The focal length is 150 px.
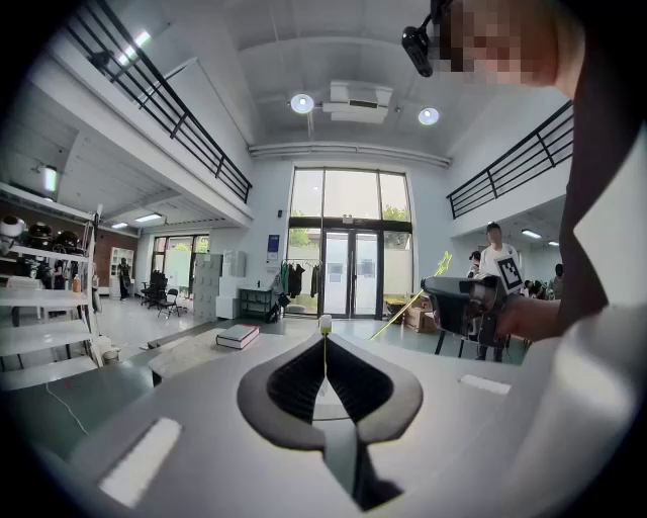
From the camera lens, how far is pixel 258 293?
346.5cm

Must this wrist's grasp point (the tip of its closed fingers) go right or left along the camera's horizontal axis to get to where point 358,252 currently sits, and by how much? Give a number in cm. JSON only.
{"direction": "right", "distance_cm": 92.1}

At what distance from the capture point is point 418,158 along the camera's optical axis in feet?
11.742

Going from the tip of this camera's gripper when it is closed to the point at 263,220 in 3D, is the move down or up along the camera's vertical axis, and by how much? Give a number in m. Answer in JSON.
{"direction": "up", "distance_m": 1.076}

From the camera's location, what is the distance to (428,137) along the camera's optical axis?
3.561 meters

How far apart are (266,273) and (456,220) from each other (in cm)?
527.8

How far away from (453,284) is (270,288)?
3.704 m

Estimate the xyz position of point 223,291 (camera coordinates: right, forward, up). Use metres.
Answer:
(-2.335, 3.194, -0.790)

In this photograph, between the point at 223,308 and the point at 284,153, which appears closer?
the point at 223,308

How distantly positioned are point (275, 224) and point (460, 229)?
491.9 centimetres

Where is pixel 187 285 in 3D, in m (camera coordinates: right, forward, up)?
(-4.304, 3.883, -0.872)

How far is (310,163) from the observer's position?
163.94 inches

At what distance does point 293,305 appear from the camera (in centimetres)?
391.6

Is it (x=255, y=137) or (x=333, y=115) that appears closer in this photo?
(x=333, y=115)

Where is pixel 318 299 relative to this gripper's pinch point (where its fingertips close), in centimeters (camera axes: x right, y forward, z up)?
(-11.7, 374.0, -101.8)

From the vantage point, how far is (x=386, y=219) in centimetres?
403.2

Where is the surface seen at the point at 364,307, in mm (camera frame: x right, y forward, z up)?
(1069, 3790, -1263)

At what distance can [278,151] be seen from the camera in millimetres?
3806

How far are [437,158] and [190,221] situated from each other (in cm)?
765.1

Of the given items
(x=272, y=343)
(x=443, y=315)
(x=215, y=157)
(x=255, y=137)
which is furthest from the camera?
(x=255, y=137)

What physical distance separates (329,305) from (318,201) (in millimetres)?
2843

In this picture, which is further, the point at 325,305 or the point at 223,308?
the point at 325,305

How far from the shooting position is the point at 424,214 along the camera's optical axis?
3.712 metres

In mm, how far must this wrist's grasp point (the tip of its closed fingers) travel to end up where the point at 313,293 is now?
3299

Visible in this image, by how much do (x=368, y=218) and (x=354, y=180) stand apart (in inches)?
49.86

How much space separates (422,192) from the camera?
3.787 metres

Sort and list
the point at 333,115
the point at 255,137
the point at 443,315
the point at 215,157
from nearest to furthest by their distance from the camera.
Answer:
the point at 443,315 < the point at 215,157 < the point at 333,115 < the point at 255,137
